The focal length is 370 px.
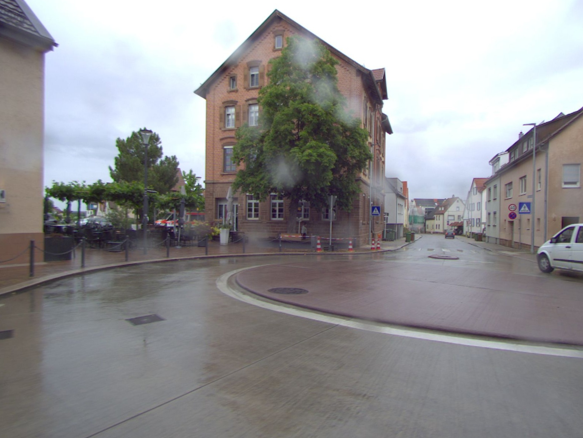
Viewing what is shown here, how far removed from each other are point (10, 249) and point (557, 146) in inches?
1117

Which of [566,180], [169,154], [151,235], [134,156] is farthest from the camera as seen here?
[169,154]

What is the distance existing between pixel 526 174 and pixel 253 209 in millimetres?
20967

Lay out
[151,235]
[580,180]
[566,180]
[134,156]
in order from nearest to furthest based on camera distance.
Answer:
[151,235], [580,180], [566,180], [134,156]

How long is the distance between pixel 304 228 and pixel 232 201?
7194 mm

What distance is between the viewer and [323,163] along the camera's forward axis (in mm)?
20504

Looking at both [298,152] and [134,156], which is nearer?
[298,152]

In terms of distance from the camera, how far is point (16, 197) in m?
11.2

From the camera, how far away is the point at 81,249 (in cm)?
1104

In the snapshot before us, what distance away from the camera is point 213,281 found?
26.4 feet

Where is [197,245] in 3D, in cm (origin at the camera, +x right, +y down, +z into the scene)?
(-486, 131, 1922)

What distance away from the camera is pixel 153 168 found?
152 feet

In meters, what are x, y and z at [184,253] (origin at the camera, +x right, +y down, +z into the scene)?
(-4.25, 1.33, 14.82)

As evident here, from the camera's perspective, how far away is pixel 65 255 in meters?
12.5

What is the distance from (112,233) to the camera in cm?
1620

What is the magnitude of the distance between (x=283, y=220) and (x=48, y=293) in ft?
61.7

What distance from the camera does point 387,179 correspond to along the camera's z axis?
166 feet

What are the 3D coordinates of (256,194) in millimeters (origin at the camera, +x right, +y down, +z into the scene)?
(-2511, -1685, 26638)

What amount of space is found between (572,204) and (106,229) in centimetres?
2659

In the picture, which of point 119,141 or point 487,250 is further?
point 119,141

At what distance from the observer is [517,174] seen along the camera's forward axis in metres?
30.7

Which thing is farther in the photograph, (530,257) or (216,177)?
(216,177)

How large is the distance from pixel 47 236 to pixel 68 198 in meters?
12.4
